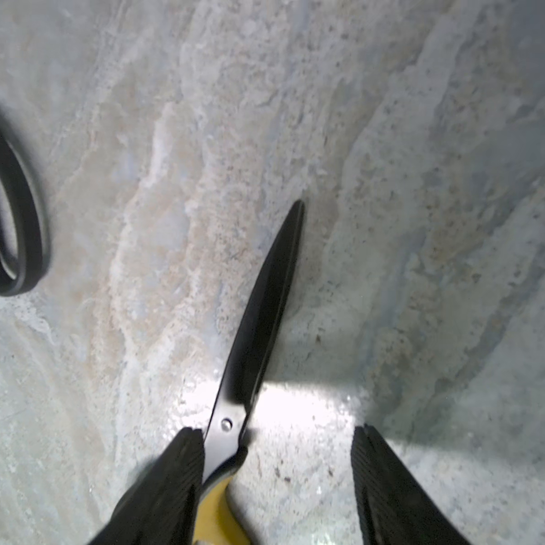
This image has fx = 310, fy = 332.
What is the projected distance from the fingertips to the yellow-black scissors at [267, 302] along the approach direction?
0.9 in along the approach axis.
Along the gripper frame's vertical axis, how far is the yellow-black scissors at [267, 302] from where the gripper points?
The gripper should go 1.3 in up.
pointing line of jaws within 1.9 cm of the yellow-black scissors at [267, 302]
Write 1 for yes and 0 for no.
0
